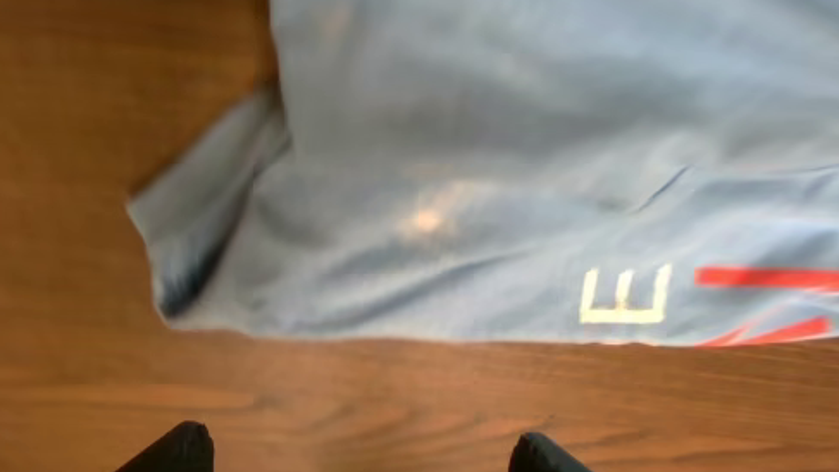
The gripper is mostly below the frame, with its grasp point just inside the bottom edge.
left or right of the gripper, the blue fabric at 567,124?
Right
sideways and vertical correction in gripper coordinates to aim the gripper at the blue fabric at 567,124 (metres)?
Right by 0.068 metres and up by 0.029 metres
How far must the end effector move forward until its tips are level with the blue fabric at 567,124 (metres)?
0.117 metres
